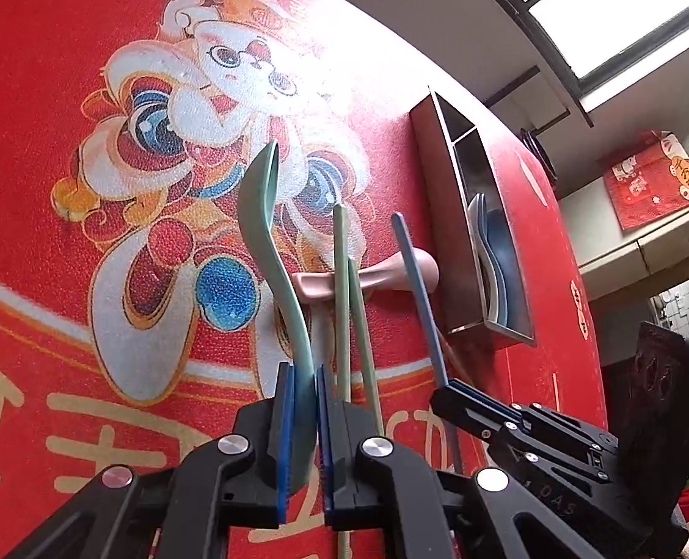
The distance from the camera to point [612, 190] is 158cm.
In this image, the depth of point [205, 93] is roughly 22cm.
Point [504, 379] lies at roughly 32cm from the camera.
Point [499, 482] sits 7cm from the camera.
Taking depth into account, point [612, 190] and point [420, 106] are 182cm apart.
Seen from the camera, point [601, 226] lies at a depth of 162cm.
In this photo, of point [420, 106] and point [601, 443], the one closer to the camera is point [601, 443].
